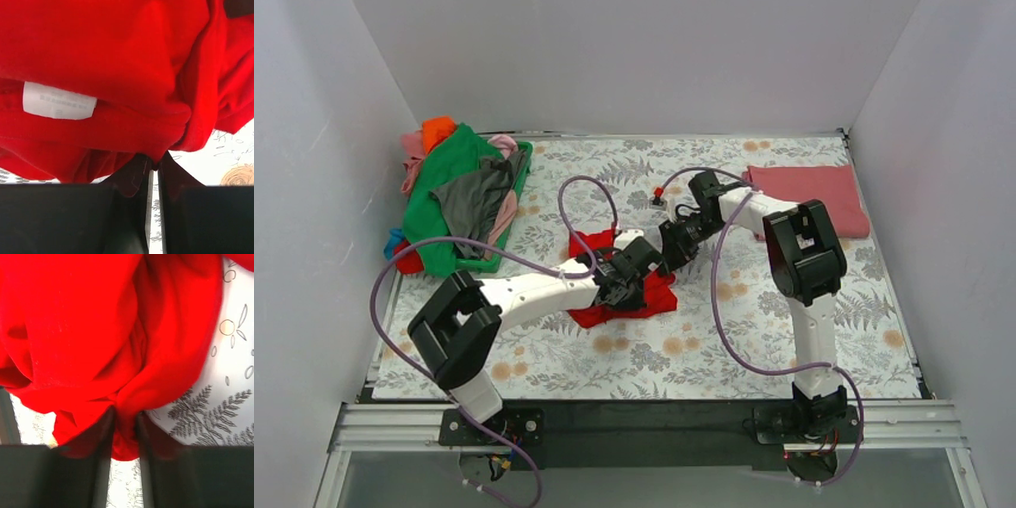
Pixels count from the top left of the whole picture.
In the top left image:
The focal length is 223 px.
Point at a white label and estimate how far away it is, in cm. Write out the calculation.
Position in the image: (59, 101)
Edges: (22, 95), (92, 112)
Apparent span = √((92 − 22)² + (112 − 95)²) = 72 px
Real span ≈ 3.1 cm
Depth = focal length × real span ÷ apparent span = 223 × 3.1 ÷ 72 = 9.6 cm
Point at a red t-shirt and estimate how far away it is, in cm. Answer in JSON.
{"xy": [104, 50], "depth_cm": 9.7}
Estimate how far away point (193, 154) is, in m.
0.20
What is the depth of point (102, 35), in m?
0.10
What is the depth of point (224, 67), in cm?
13.8
